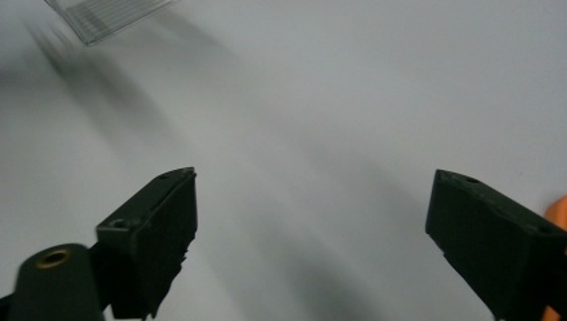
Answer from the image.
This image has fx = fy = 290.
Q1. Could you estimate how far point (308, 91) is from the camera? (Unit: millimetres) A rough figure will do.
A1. about 219 mm

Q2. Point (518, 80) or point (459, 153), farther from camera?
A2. point (518, 80)

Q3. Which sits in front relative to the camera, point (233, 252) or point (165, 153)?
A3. point (233, 252)

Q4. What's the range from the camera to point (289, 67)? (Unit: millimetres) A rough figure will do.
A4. about 237 mm

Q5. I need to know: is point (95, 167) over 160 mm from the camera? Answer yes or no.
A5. yes

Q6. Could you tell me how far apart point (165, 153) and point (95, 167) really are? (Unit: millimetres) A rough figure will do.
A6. about 50 mm

